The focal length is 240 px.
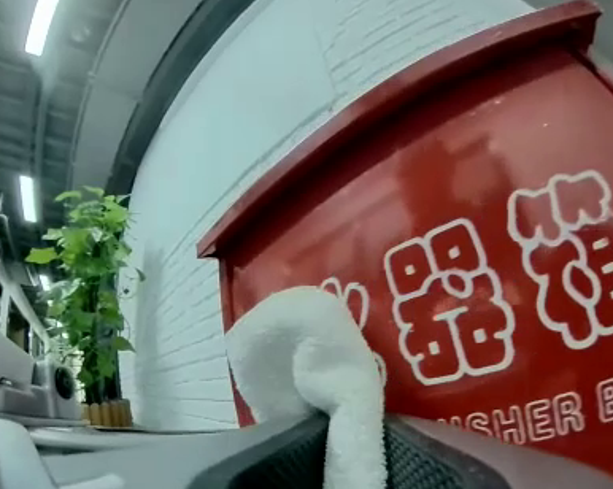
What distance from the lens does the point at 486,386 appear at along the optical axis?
0.216 feet

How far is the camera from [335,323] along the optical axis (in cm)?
10.1

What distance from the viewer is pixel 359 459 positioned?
0.064 metres

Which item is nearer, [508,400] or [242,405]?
[508,400]

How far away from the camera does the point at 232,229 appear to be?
216 mm

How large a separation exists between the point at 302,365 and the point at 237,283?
0.134m

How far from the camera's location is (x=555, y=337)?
5.4cm

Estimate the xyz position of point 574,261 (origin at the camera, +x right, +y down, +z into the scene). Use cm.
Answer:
(10.0, 0.0, 5.7)

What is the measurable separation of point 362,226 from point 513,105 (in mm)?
103

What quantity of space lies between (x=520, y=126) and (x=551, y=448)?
0.476 ft

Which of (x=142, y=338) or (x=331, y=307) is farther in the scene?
(x=142, y=338)

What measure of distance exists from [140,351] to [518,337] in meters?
1.856

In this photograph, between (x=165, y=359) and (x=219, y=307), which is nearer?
(x=219, y=307)

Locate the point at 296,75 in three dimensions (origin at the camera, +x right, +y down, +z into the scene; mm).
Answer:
(-51, -542, 728)

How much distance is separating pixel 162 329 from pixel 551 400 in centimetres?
131.6

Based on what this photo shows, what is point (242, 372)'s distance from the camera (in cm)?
10.7

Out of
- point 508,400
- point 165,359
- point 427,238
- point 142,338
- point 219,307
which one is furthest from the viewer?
point 142,338

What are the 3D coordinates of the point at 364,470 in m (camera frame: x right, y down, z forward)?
(0.018, 0.082, 0.062)

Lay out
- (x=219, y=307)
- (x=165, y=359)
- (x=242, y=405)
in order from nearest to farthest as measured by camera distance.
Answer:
(x=242, y=405) < (x=219, y=307) < (x=165, y=359)

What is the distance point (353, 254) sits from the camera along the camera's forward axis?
0.427 feet

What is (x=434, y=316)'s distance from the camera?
0.295 ft

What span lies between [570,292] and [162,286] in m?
1.352

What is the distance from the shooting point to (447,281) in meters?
0.090
